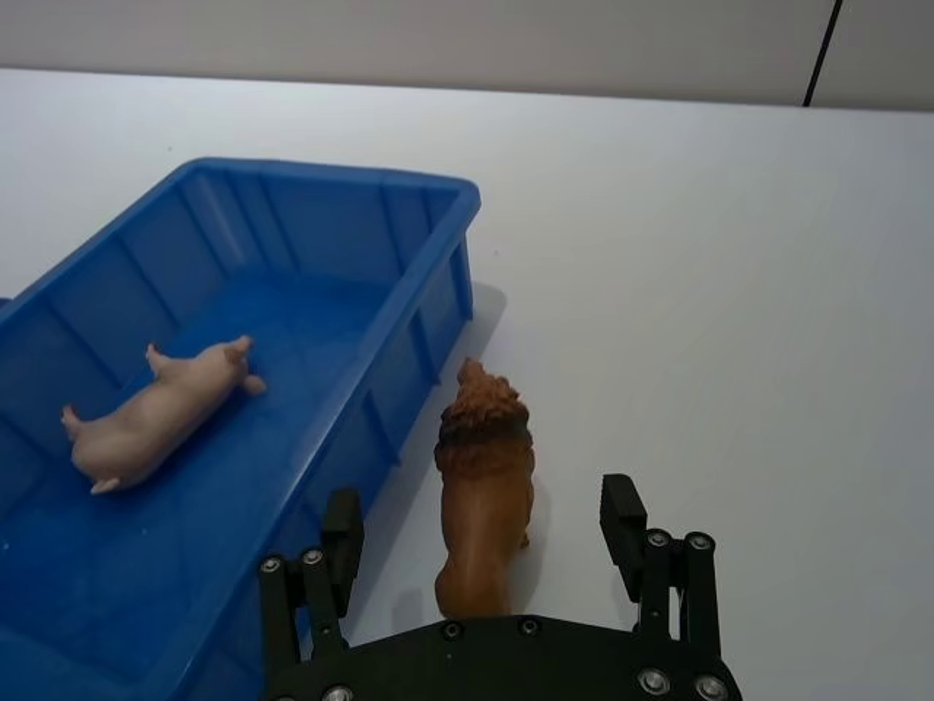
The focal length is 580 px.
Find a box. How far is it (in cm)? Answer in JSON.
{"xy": [440, 265], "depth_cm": 23.8}
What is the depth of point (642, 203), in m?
0.361
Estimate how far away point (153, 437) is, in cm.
24.5
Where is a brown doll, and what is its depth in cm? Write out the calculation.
Position in the image: (485, 503)
Endpoints: (442, 488), (533, 488)
Span in the image = 533 - 442 = 91 px
Real span ~ 3.0 cm
Distance = focal length * real span / span in the image = 580 * 3.0 / 91 = 19.1 cm
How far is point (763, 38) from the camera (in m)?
0.404
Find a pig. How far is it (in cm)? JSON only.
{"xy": [153, 408], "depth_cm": 25.0}
